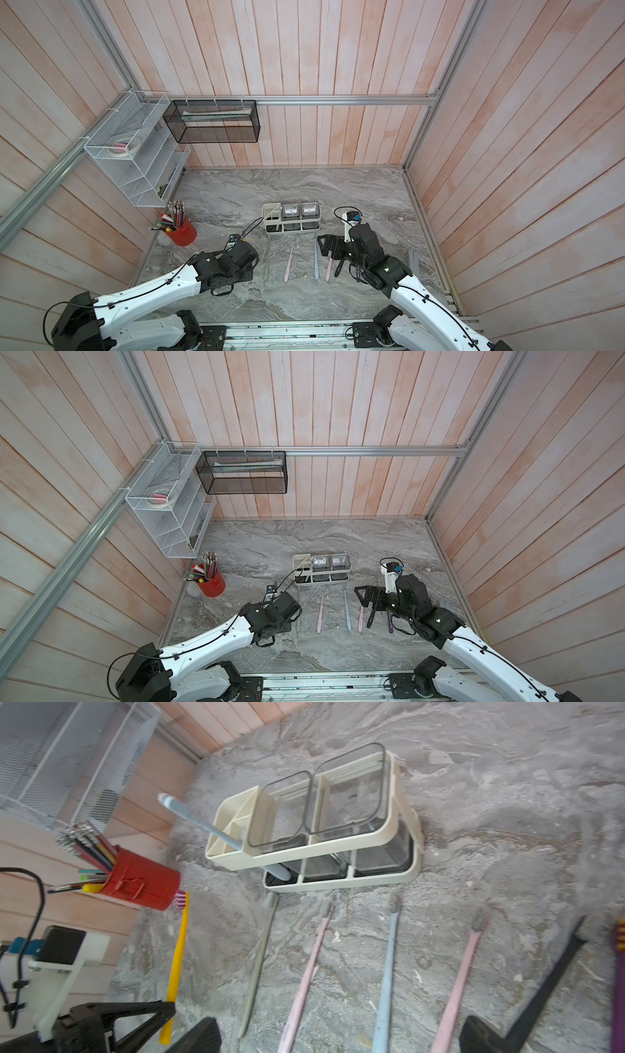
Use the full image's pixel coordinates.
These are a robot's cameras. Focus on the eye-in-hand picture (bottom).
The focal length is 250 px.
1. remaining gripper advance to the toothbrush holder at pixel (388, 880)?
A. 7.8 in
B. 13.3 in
A
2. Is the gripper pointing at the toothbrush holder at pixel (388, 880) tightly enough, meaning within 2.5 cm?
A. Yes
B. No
B
